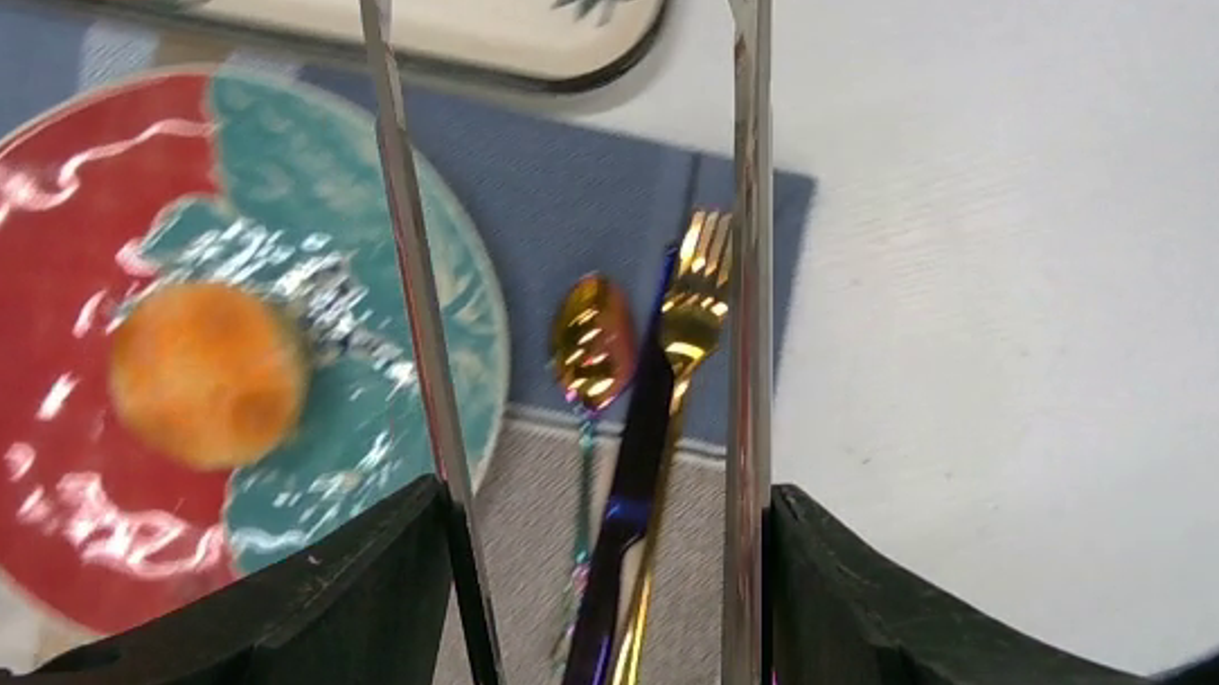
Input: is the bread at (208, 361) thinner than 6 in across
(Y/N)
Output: Y
